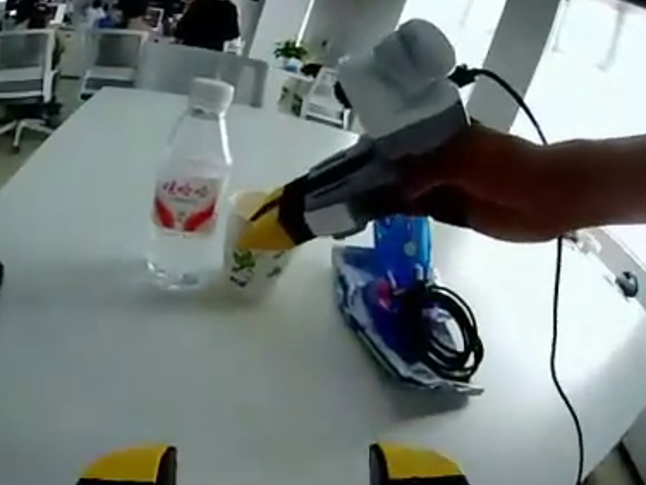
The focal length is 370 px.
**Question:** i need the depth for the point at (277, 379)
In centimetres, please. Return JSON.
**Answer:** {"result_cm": 25.4}

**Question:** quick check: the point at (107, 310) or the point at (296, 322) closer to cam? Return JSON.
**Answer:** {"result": "point at (107, 310)"}

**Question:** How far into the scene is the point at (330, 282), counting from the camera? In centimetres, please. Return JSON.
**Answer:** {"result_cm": 38.9}

